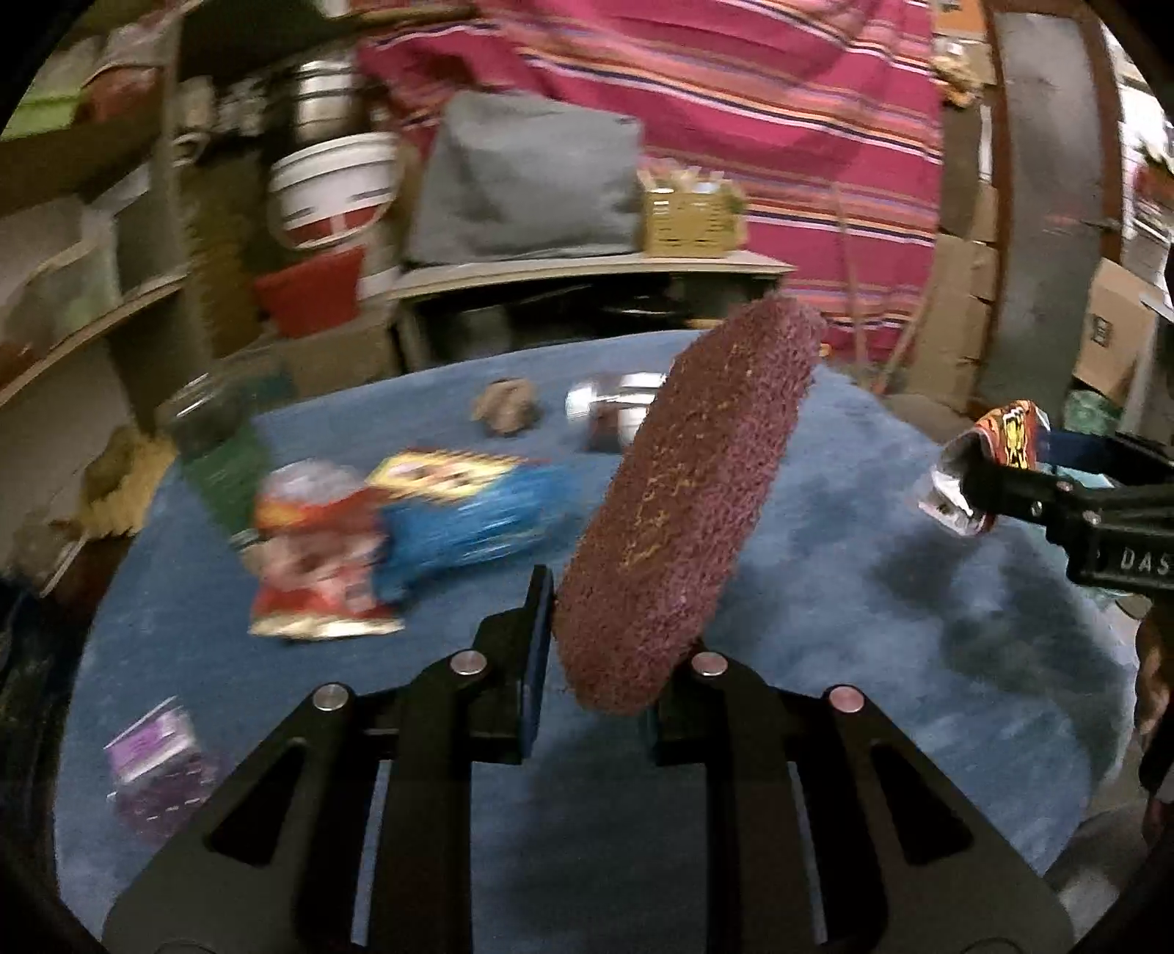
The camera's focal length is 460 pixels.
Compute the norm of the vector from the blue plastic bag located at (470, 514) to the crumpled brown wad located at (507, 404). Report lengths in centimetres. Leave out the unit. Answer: 13.6
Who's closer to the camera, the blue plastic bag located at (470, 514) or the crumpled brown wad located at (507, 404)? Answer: blue plastic bag
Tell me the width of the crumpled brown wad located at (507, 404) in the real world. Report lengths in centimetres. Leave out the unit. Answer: 5.1
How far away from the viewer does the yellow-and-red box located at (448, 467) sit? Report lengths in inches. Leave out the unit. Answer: 11.5
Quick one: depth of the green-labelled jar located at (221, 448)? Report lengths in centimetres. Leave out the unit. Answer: 18.3
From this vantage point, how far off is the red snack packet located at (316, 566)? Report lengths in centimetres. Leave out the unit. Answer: 19.3
